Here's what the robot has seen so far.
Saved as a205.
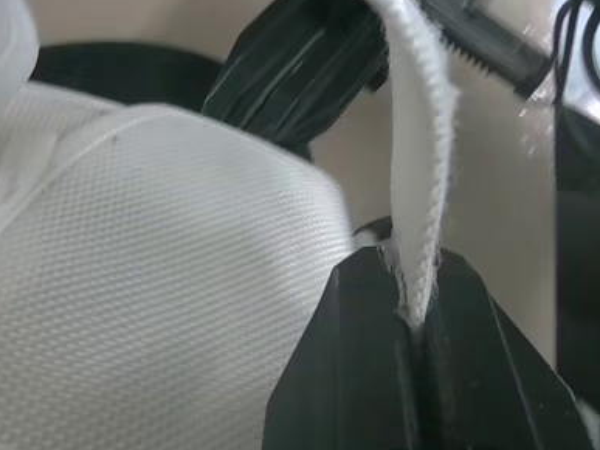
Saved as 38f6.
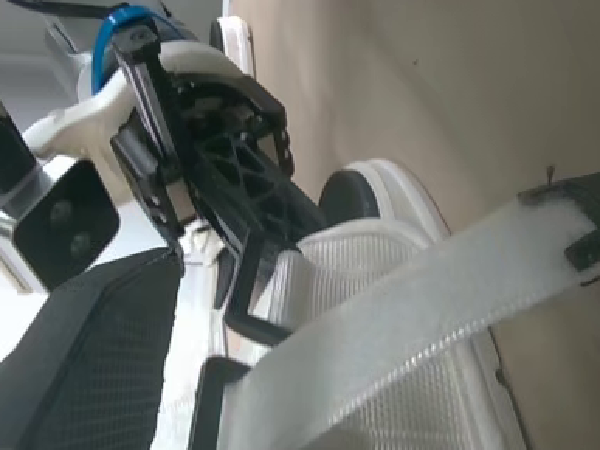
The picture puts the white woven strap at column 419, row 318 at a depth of 0.098 m.
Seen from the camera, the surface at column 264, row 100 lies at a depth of 0.231 m.
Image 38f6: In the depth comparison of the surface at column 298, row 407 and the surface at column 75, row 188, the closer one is the surface at column 298, row 407.
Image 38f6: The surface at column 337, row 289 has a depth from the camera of 0.145 m.
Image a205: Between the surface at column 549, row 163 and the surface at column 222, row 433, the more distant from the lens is the surface at column 549, row 163.
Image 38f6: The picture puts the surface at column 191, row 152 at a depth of 0.215 m.
